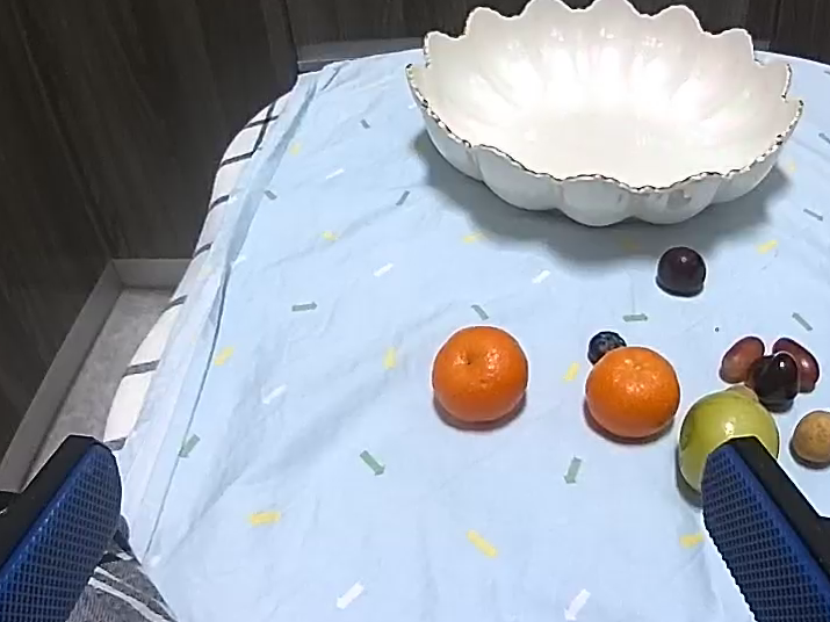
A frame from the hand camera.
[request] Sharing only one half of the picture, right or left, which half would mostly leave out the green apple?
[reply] left
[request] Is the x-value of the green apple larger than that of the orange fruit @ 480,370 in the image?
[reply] yes
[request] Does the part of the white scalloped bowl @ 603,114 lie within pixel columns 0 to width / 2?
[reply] no
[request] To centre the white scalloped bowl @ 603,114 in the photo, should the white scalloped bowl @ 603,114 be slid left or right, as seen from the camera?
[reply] left
